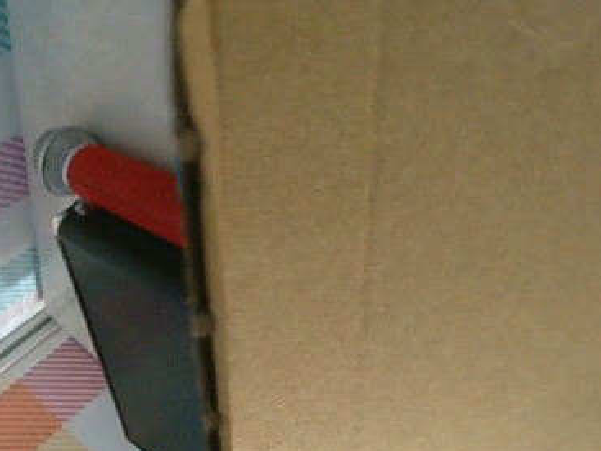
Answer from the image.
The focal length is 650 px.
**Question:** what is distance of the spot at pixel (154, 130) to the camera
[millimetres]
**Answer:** ~426 millimeters

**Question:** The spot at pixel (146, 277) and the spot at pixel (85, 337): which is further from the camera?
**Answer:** The spot at pixel (85, 337)

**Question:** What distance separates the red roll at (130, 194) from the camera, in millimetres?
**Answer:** ~416 millimeters

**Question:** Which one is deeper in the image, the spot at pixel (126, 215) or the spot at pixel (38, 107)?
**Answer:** The spot at pixel (38, 107)

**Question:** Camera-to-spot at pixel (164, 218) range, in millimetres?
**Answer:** ~400 millimeters

